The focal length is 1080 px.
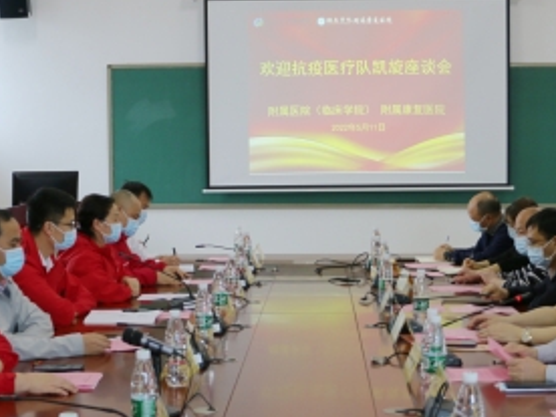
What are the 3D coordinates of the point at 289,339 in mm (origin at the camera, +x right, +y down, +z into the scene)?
(41, 478, 3897)

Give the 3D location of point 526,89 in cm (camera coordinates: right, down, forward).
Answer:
(208, -99, 904)

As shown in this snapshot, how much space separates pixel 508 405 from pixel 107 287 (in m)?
2.70

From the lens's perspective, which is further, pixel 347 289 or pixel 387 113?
pixel 387 113

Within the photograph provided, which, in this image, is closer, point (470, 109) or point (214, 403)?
point (214, 403)

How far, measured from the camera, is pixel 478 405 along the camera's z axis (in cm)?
224

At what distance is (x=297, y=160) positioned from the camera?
9098 millimetres

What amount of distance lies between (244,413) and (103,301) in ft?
8.07

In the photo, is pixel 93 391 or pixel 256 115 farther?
pixel 256 115

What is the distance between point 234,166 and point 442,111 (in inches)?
70.6

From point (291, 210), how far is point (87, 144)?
1833 millimetres

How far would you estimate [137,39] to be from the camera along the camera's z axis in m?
9.15

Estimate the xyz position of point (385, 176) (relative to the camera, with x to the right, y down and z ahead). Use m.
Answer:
(0.91, -0.27, 9.06)

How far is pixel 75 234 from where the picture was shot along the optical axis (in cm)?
504

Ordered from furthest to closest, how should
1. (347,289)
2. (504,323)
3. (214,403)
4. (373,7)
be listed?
(373,7)
(347,289)
(504,323)
(214,403)

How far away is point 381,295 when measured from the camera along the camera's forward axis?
487cm

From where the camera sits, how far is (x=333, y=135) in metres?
9.09

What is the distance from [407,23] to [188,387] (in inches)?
254

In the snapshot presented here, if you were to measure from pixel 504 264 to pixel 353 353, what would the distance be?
111 inches

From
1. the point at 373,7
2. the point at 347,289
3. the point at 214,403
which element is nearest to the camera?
the point at 214,403

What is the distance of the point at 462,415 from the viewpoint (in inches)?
88.0

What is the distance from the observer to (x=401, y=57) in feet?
29.5

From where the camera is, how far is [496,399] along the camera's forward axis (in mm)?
2846
